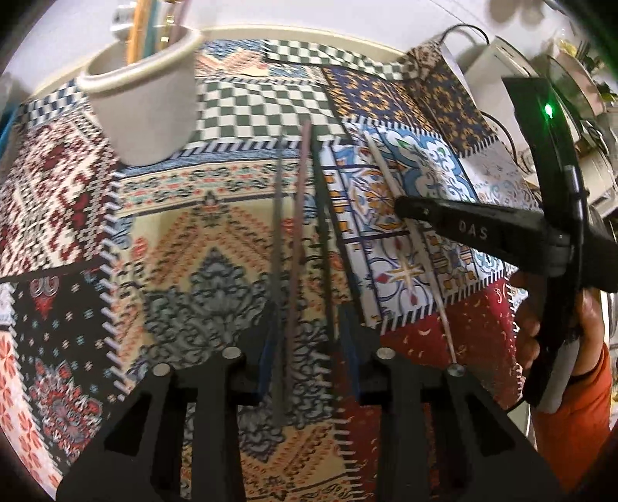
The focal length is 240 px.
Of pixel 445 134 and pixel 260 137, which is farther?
pixel 445 134

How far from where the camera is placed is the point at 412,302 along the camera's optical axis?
17.0 cm

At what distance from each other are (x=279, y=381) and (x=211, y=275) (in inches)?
3.06

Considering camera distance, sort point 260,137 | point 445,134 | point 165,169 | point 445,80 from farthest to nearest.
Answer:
point 445,134 → point 445,80 → point 260,137 → point 165,169

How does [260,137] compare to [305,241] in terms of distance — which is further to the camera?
[260,137]

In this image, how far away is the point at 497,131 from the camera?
257mm

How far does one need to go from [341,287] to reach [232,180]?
0.110 meters

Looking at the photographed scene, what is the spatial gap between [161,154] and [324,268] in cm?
15.1

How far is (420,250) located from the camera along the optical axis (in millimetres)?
188

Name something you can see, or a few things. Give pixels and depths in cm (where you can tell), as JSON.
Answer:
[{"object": "cream utensil cup", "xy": [143, 112], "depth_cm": 10.2}, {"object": "cable", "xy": [472, 26]}]

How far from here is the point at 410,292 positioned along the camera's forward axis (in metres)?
0.172

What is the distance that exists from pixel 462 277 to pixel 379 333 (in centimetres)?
11.2

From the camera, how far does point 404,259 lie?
18.1cm

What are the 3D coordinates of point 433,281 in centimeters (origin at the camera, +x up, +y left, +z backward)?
(-2.8, -10.6, -18.2)

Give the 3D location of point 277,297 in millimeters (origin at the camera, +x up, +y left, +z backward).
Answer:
(-30, 20, -145)

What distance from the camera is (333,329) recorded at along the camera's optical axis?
0.485ft

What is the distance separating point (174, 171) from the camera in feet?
0.500

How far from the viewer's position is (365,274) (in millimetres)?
167
